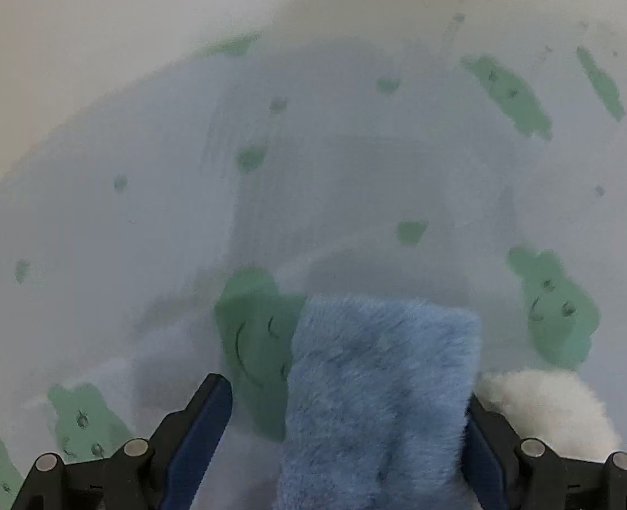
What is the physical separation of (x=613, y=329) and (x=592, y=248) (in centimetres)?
4.4

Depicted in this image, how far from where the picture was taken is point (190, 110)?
15.3 cm

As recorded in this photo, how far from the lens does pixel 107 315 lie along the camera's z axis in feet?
0.418

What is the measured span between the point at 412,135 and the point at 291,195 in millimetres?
64

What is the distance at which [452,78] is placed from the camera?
0.527 feet

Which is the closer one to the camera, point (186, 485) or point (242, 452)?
point (186, 485)

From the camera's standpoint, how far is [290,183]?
0.467 feet

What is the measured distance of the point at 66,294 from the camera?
0.130m

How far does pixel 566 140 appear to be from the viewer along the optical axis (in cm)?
15.3

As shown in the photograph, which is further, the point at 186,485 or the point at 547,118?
the point at 547,118

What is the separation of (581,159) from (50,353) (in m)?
0.302

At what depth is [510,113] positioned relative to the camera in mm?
156

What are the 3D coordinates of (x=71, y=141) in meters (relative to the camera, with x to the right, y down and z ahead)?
(-0.138, -0.067, 0.152)

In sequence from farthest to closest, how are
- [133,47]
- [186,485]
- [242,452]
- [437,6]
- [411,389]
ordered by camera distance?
[437,6]
[133,47]
[242,452]
[411,389]
[186,485]

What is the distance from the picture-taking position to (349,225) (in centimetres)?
13.6

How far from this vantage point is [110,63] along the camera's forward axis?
14.2 cm

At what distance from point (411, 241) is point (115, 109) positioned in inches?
6.71

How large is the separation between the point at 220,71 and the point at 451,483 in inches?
8.02

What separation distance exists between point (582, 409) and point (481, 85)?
0.556 ft

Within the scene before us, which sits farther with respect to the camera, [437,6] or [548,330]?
[437,6]

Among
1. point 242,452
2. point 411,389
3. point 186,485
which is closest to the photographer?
point 186,485

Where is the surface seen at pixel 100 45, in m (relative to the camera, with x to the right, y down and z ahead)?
(-0.125, -0.124, 0.142)

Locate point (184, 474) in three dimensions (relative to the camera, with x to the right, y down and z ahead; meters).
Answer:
(-0.033, 0.053, 0.067)
